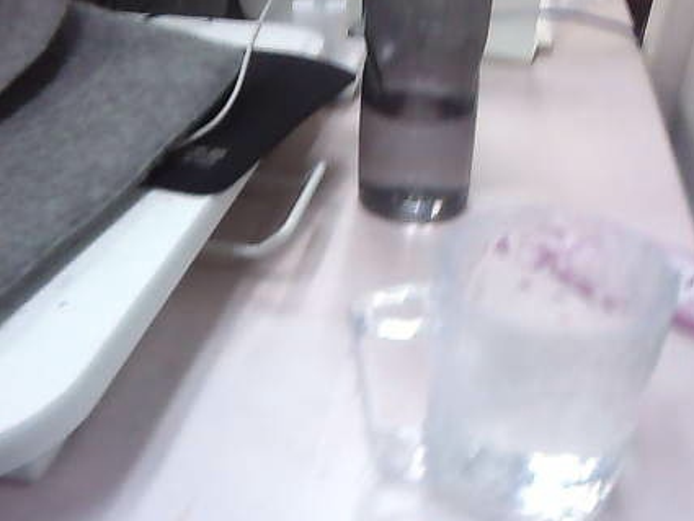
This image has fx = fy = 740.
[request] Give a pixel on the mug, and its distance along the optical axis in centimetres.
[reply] column 542, row 374, 22.4 centimeters
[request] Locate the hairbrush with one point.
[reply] I'd need a view that shows the hairbrush, and this one doesn't.
